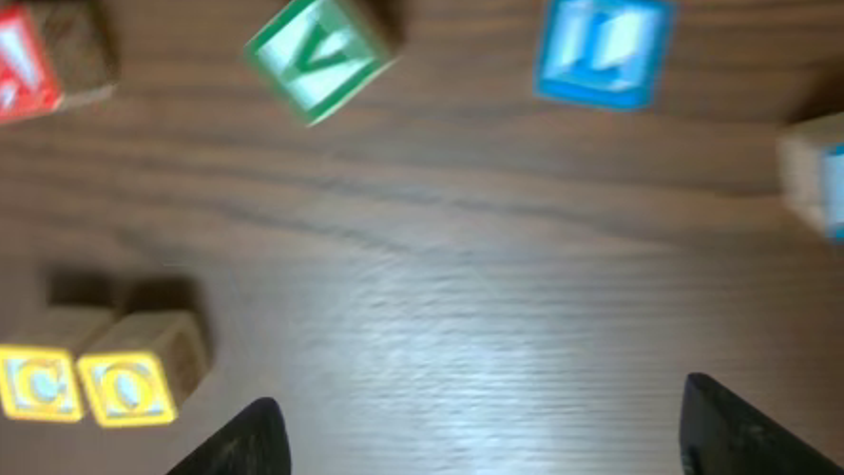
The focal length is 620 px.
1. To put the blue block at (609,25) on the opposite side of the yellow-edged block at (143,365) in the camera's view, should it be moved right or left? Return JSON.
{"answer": "left"}
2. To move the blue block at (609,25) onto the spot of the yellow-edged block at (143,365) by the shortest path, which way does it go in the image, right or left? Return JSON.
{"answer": "left"}
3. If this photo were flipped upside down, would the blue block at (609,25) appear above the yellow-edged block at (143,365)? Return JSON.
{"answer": "no"}
